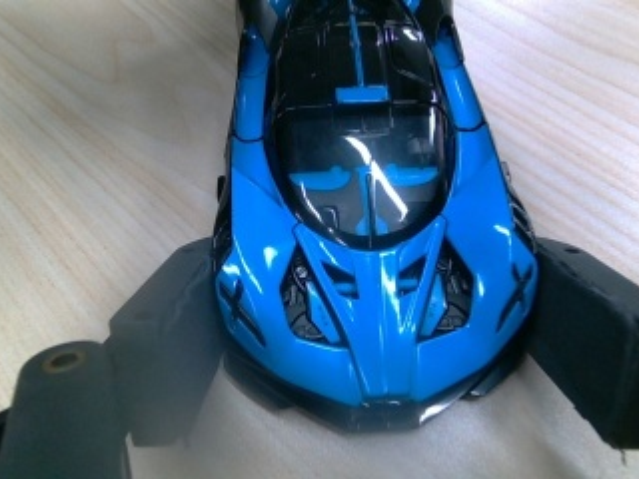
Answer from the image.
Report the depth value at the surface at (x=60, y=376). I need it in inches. 2.3 in
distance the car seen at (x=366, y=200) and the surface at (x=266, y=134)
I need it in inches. 1.0 in
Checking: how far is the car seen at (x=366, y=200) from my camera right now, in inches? 3.2 in
